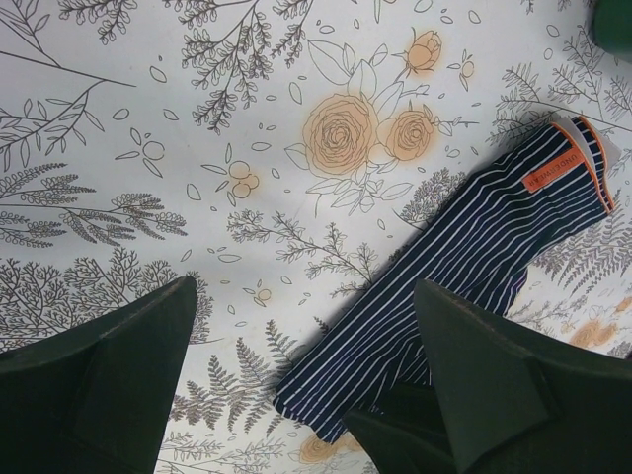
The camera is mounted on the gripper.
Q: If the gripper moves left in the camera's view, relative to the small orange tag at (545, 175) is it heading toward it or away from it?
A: Away from it
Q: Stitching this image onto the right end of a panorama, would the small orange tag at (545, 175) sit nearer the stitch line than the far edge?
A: No
